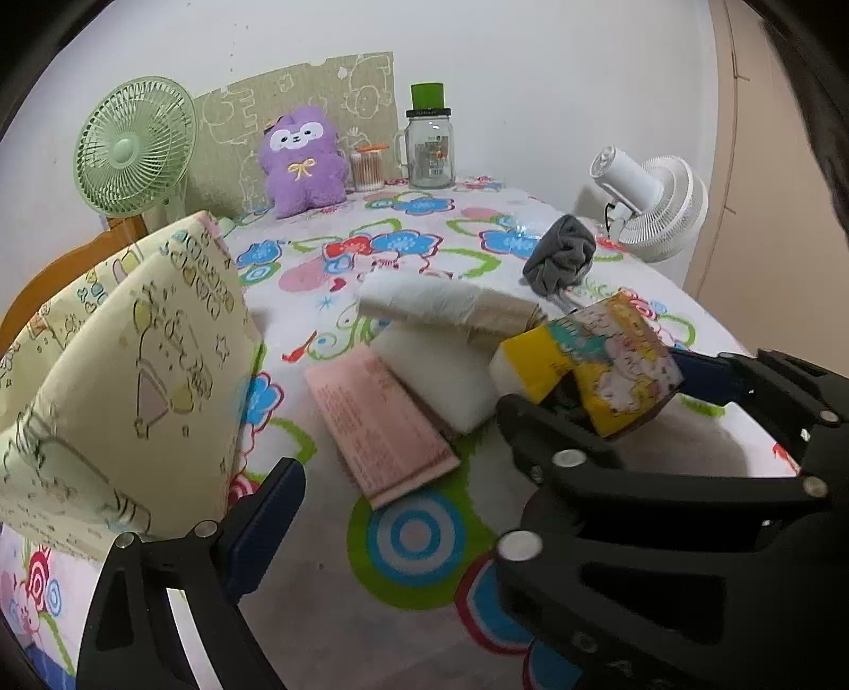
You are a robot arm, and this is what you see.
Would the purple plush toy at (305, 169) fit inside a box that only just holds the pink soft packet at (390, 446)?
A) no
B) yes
A
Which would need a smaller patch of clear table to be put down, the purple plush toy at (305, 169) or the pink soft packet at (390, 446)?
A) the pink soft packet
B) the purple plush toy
A
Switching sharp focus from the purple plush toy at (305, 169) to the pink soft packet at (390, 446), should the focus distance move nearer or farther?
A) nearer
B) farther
A
